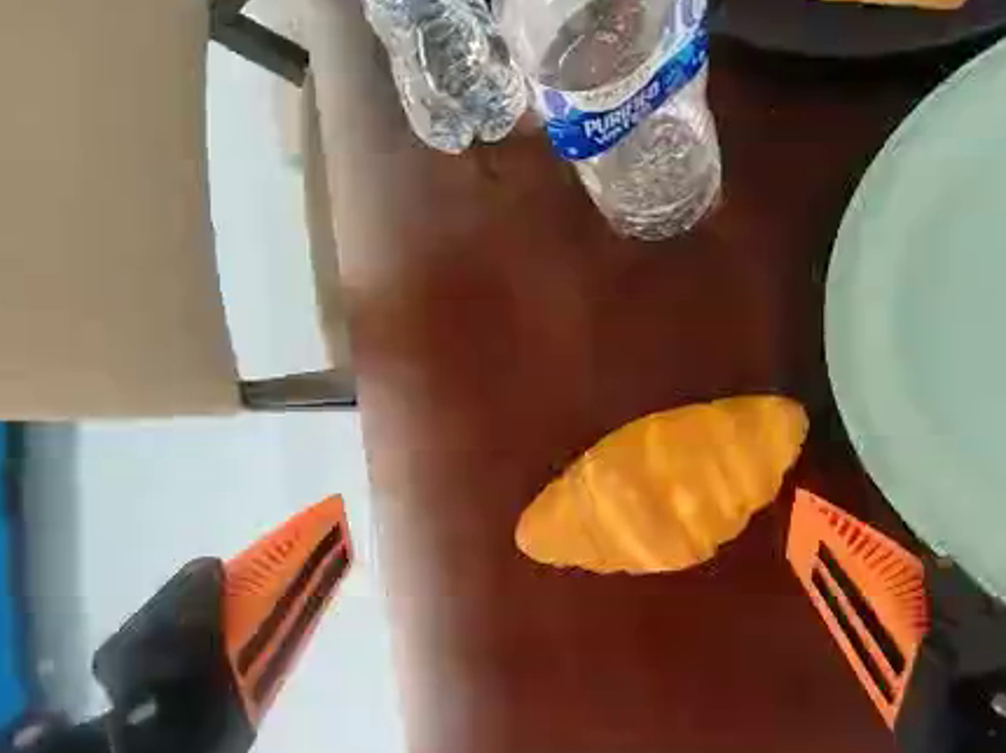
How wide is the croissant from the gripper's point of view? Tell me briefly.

Just about 6.6 cm.

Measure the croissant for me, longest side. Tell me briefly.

Roughly 13.0 cm at its longest.

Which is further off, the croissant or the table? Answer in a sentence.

The table, it's more distant.

